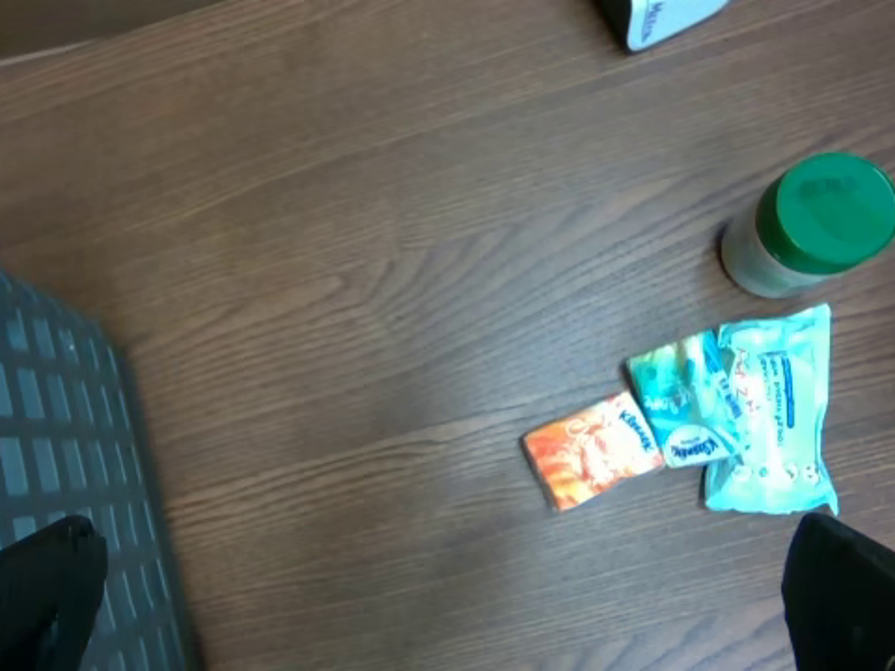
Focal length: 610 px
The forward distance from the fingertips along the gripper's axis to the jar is twenty-five centimetres.
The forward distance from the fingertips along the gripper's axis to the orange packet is twenty-three centimetres.
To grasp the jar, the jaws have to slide right.
